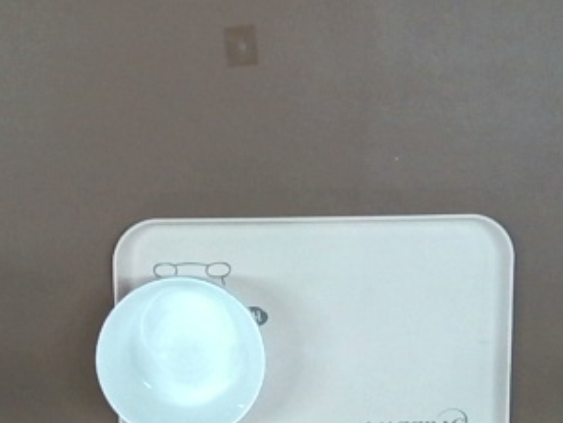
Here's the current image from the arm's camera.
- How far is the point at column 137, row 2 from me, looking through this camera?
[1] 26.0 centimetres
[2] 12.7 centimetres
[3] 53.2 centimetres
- 3
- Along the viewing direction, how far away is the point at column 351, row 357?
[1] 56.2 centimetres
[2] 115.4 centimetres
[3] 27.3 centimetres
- 1
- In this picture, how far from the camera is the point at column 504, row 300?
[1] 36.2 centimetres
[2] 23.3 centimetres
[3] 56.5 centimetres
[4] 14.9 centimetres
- 3
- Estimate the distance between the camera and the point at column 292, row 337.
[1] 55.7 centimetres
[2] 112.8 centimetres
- 1
